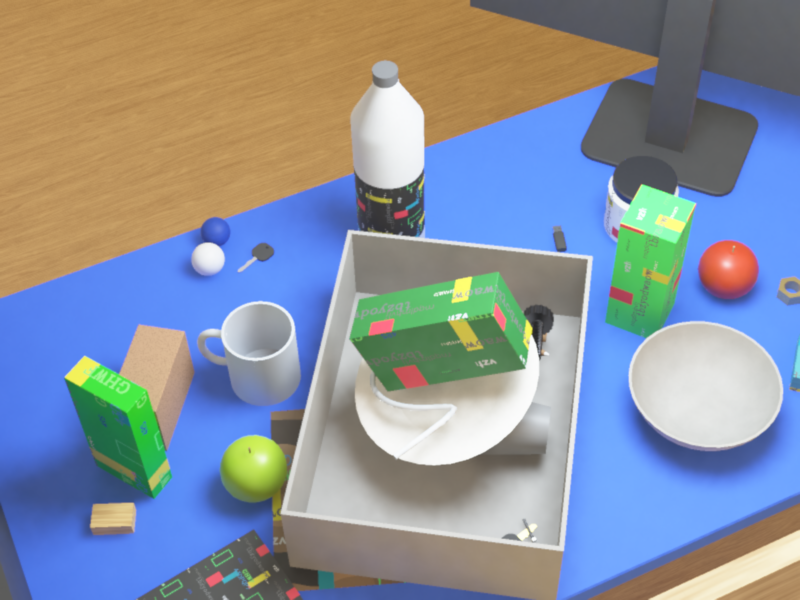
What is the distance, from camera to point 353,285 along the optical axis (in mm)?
1792

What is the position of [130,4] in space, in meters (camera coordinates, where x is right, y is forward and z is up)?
(-0.657, 3.428, 0.721)

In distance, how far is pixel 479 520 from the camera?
161.2 centimetres

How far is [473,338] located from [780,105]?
0.749m

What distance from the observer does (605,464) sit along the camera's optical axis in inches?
65.27

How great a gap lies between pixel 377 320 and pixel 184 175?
1.605m

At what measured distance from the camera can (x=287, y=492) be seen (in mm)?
1506

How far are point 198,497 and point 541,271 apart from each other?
0.495m

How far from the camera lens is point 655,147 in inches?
77.06

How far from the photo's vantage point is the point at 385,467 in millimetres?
1658

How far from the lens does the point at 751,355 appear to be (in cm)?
169.8

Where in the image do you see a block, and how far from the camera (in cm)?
[113,518], 160.7 cm

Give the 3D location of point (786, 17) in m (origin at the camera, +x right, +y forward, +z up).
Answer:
(0.479, 1.741, 0.350)

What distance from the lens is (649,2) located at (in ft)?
5.946

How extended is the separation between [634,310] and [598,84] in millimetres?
1576

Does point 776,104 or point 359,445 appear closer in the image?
point 359,445

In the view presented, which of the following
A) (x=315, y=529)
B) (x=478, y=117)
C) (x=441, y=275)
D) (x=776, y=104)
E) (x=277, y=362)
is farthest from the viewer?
(x=478, y=117)
